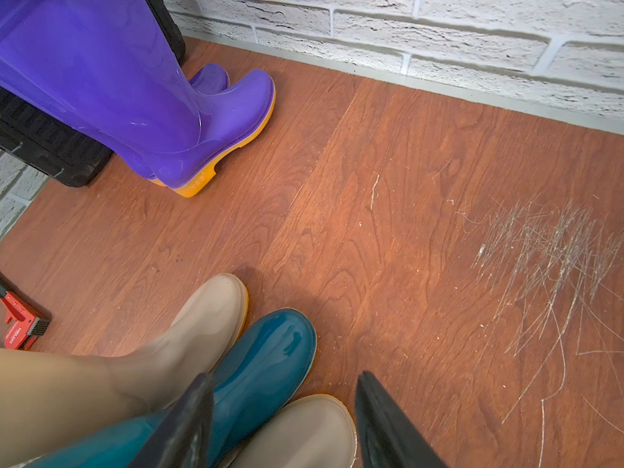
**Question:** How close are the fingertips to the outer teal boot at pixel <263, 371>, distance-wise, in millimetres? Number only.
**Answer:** 205

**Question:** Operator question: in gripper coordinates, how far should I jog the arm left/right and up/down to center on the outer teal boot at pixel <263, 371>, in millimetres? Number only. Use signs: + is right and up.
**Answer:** (-25, -156)

